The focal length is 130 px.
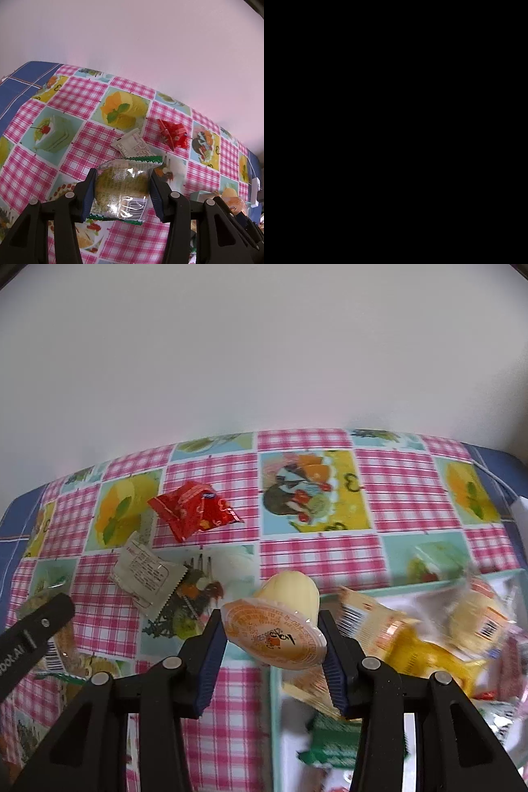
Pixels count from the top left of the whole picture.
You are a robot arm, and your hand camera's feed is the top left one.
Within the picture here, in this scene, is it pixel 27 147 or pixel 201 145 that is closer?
pixel 27 147

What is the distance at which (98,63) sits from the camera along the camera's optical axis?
1.094ft

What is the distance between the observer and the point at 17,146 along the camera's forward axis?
0.598 ft

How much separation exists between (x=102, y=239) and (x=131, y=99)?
1.018ft

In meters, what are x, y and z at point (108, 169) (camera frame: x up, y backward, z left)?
(-0.031, -0.099, 0.019)

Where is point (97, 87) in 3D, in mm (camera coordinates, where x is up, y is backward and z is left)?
(120, -311, 92)

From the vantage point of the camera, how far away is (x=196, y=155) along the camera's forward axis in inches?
11.02

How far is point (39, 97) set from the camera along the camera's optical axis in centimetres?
26.3

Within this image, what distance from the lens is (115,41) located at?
10.68 inches

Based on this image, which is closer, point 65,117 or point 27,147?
point 27,147

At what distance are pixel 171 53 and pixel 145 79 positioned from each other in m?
0.112

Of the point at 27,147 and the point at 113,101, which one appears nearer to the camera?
the point at 27,147

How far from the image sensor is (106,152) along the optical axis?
0.233 m

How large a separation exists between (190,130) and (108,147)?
0.217 m

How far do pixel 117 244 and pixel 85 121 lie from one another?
0.254 metres

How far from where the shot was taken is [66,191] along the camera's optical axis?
17.5cm

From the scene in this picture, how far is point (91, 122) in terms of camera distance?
10.24 inches
